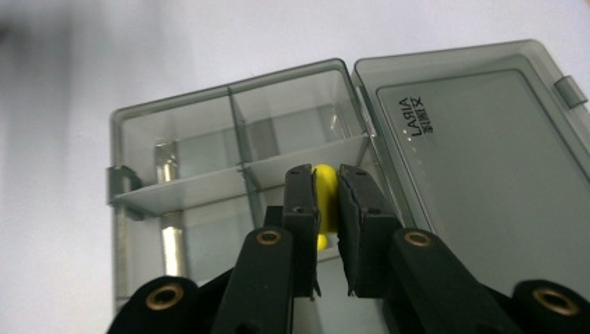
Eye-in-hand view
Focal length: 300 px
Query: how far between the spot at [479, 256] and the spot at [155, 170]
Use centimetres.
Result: Somewhere around 19.7 cm.
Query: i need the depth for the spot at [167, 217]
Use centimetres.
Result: It's about 18.1 cm away.
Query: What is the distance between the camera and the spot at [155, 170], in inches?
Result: Around 7.6 in.
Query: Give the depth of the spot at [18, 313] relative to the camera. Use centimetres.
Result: It's 16.8 cm away.
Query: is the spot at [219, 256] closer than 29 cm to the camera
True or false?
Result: true
